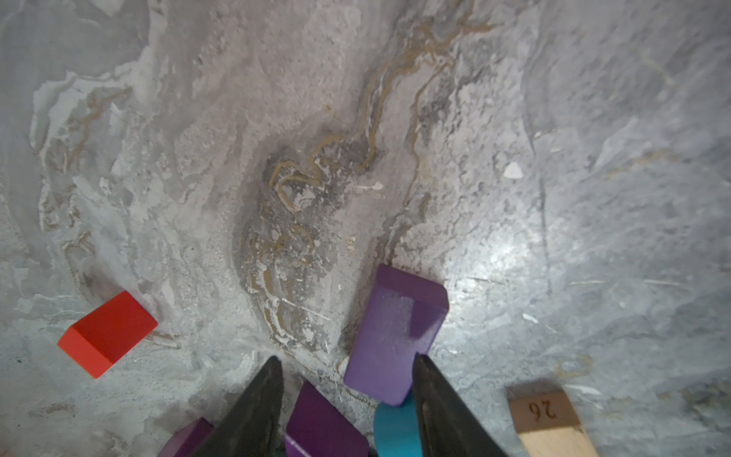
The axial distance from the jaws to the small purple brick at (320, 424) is 20 millimeters.
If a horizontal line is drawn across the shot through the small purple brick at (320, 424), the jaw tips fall above it.
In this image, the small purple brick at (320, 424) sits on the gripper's left.
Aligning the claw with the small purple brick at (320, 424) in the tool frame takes 18 millimeters to the left and 71 millimeters down.
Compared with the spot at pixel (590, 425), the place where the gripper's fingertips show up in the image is higher.
